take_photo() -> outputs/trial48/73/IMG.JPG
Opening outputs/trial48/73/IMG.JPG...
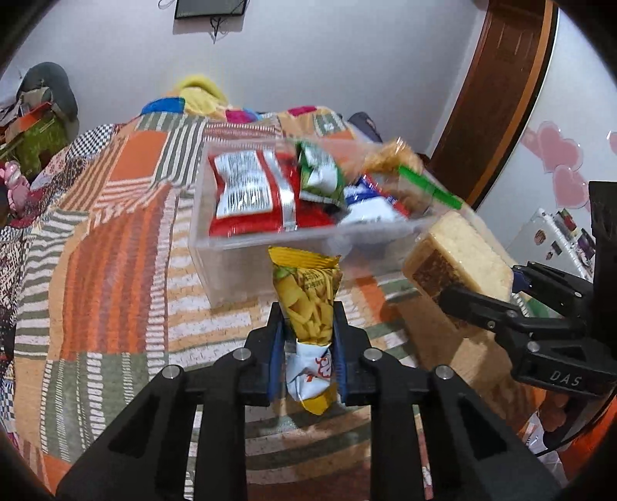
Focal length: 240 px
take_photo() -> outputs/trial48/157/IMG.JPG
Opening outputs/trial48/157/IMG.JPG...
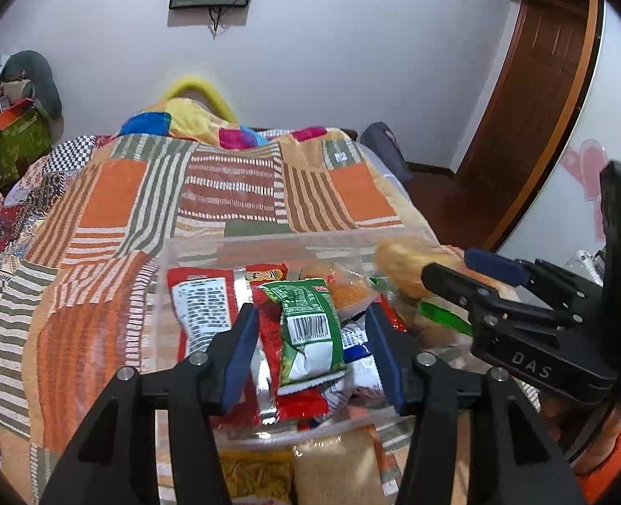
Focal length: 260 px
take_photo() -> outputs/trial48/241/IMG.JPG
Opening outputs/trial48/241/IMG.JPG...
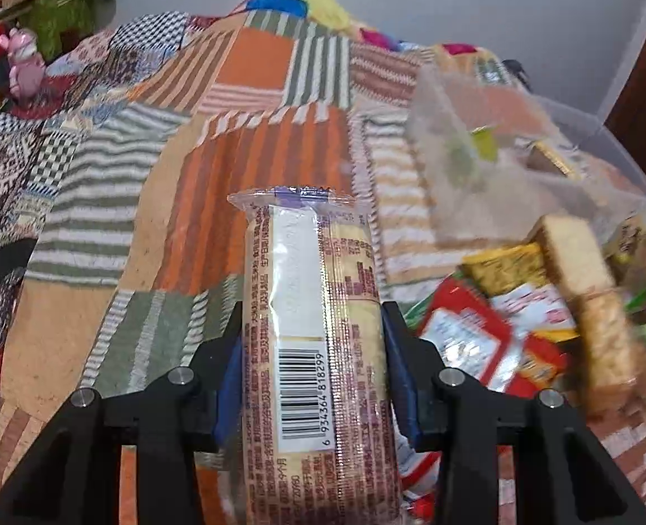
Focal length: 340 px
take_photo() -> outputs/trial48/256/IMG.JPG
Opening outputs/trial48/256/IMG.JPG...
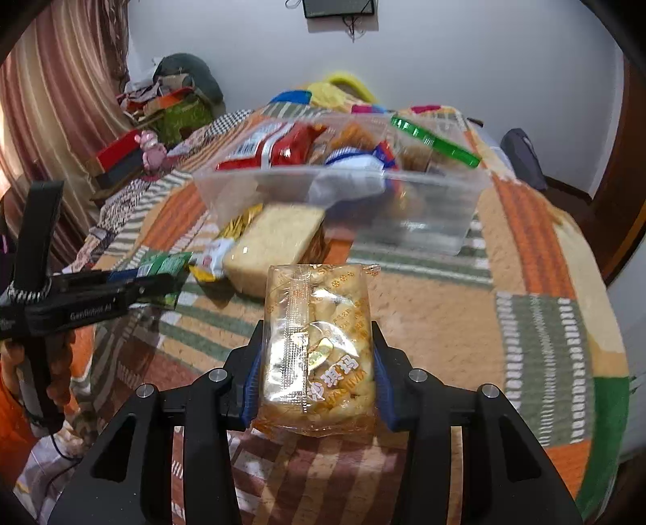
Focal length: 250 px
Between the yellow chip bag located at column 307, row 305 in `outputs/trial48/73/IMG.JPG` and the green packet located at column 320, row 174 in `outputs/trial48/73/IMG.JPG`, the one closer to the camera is the yellow chip bag.
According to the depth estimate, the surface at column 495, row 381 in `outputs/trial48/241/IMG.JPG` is 15.4 centimeters from the camera.
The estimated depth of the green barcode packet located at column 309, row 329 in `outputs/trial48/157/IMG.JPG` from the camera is 13.5 centimeters.
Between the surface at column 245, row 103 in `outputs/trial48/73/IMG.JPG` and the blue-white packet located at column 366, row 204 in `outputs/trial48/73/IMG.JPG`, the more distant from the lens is the surface at column 245, row 103 in `outputs/trial48/73/IMG.JPG`.
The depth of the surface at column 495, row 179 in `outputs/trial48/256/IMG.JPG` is 25.5 centimeters.
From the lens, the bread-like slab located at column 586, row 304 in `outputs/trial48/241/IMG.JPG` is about 18.1 centimeters away.
